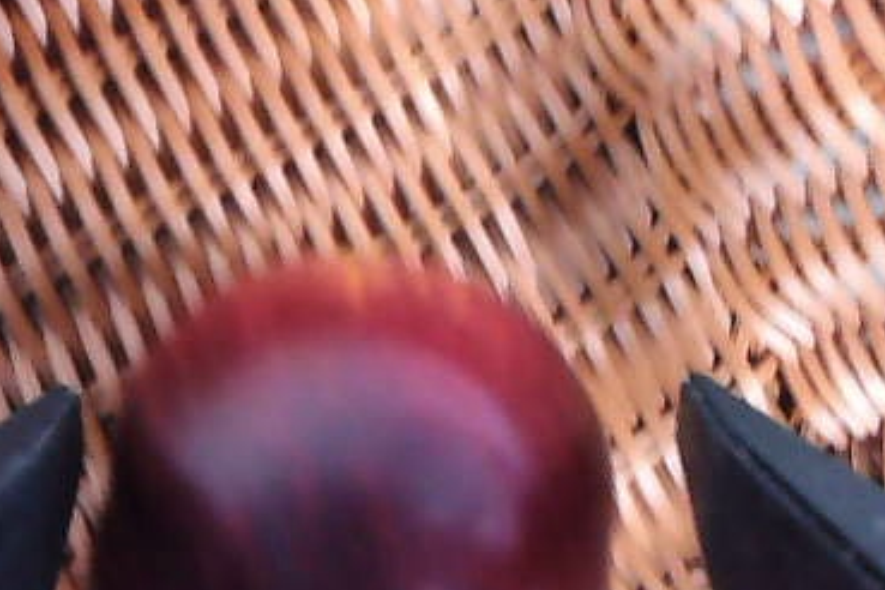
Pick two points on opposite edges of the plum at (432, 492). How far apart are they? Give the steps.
Real size: about 5.4 cm
Endpoints: (111, 492), (610, 492)
Size in pixels = 610 - 111 = 499 px
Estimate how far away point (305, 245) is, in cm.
16.4
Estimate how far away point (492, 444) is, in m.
0.11
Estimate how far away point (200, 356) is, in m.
0.12
